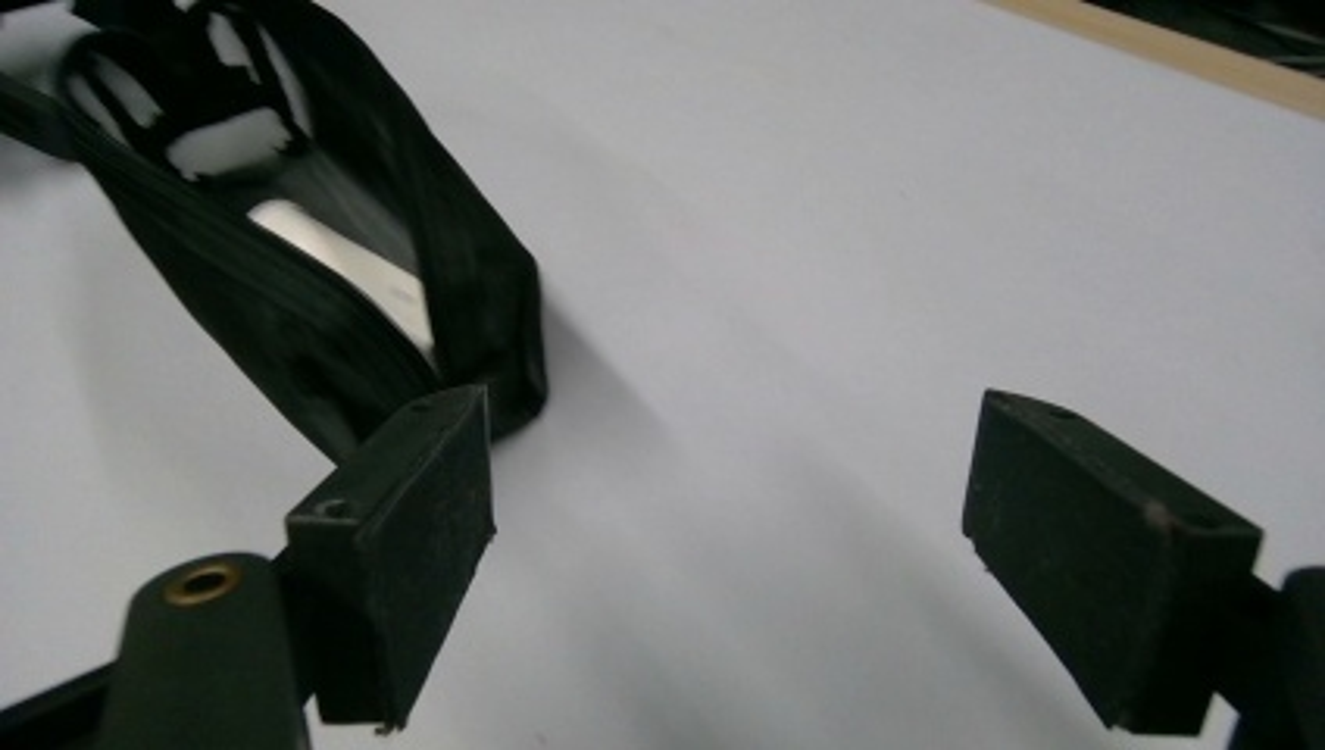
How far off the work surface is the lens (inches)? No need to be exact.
roughly 7 inches
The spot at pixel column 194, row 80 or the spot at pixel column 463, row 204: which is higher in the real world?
the spot at pixel column 463, row 204
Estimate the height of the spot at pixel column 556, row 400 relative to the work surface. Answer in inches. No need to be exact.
roughly 0 inches
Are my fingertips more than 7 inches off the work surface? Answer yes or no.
no
